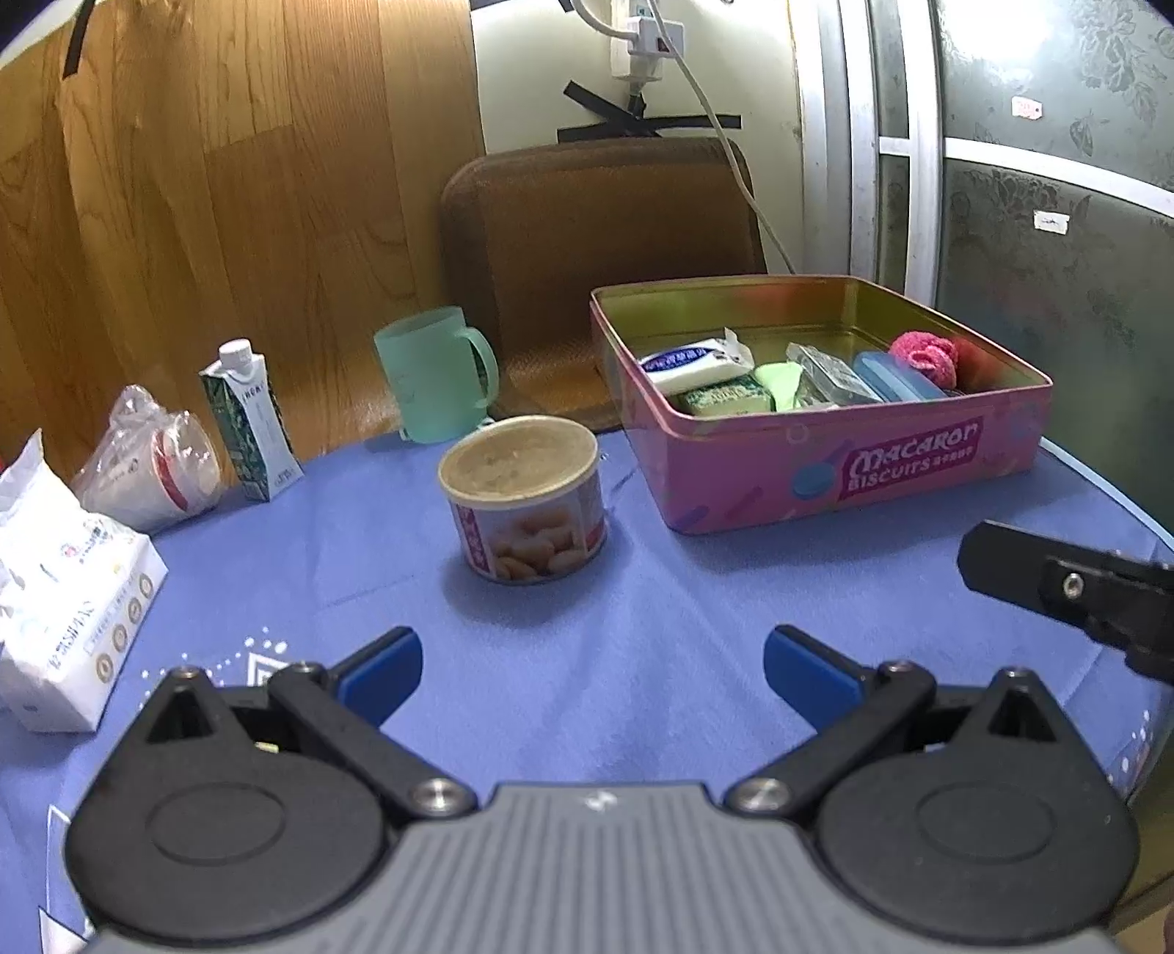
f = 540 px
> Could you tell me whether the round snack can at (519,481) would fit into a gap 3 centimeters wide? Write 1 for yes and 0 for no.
0
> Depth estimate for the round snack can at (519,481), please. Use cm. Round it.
25 centimeters
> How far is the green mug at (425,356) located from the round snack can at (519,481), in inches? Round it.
8 inches
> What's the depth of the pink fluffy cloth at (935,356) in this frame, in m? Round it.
0.37 meters
